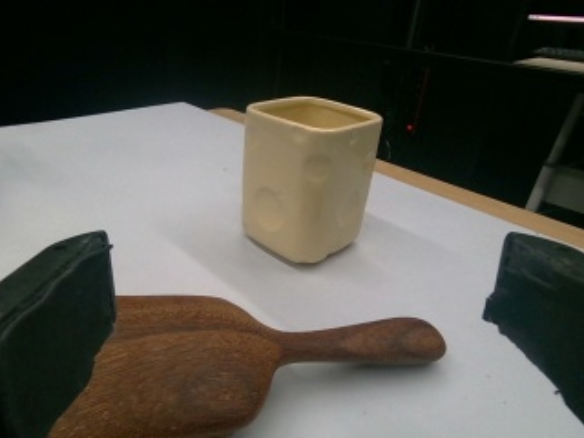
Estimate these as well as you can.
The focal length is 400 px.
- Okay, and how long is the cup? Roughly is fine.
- 137 mm
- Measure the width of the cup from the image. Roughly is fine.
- 97 mm
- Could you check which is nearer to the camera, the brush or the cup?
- the brush
